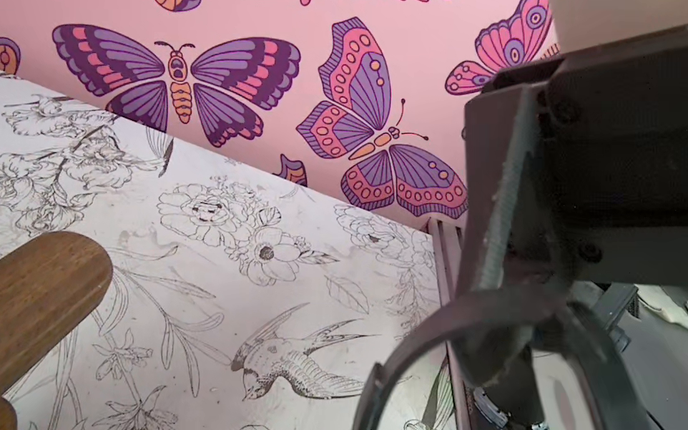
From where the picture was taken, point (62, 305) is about 26.6 centimeters away.
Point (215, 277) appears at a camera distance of 44.7 centimeters.
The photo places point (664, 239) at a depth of 13.6 centimeters.
